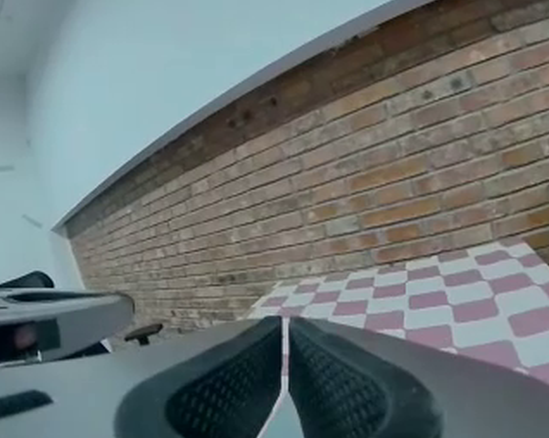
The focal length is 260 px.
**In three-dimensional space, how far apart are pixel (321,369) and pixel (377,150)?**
2.3 ft

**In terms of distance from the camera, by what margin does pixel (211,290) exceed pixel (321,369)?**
3.7 ft

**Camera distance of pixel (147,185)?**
4.2 ft

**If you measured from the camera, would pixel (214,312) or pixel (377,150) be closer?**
Pixel (377,150)

